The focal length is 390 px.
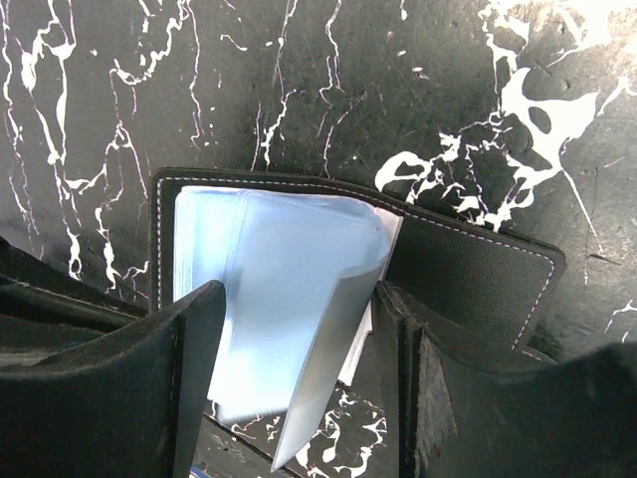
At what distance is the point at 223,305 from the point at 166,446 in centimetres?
5.9

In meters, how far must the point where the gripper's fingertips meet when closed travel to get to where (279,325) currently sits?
0.017

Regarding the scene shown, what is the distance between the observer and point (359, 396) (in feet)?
0.659

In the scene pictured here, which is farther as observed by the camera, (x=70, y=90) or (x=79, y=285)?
(x=70, y=90)

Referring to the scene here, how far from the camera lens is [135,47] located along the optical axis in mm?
179

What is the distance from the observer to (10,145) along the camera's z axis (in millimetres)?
250

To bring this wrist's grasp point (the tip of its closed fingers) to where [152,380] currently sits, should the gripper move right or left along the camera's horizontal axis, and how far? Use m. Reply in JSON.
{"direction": "left", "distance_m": 0.026}

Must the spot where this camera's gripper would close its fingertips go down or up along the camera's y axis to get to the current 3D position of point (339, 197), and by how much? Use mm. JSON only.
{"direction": "up", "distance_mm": 34}

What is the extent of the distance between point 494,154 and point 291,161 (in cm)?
7.9

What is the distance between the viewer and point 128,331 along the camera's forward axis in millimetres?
92

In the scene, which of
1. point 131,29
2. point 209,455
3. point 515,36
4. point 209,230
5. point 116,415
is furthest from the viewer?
point 209,455

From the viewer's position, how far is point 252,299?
149 millimetres

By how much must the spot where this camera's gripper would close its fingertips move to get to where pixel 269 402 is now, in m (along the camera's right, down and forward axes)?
(-0.013, 0.050, 0.013)

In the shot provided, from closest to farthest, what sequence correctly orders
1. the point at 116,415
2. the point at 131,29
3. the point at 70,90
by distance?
the point at 116,415, the point at 131,29, the point at 70,90

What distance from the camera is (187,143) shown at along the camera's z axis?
0.187 m

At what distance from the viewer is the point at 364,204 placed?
0.153 meters

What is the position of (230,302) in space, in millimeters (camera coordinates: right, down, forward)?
(-34, 23, 151)

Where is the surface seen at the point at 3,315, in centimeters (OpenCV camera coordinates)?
(-10.5, 2.4, 12.8)

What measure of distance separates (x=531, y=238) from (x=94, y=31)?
215 millimetres

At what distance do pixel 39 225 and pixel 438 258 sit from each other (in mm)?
268

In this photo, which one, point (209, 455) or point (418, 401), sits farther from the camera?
point (209, 455)

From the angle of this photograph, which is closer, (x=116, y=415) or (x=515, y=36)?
(x=116, y=415)

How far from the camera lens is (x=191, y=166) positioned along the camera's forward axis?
0.628 feet

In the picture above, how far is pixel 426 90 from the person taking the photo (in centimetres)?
13.4

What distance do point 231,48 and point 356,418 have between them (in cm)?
18.8

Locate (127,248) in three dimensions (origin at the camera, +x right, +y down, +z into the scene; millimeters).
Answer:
(-116, 3, 236)

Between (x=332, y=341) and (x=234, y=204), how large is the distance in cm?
6.3
